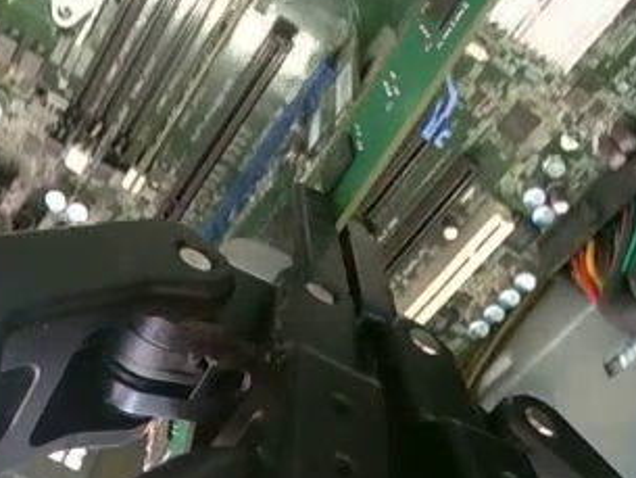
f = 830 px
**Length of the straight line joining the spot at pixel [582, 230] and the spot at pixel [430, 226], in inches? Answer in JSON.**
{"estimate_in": 2}

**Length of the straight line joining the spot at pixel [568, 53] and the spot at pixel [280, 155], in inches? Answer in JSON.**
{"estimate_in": 4}

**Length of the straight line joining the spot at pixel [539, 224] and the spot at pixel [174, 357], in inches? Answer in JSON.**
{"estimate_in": 9}

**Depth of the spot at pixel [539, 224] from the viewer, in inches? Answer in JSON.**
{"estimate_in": 12}

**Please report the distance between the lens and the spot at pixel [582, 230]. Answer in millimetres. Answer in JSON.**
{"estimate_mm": 296}

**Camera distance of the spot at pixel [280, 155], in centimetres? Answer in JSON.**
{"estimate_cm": 28}

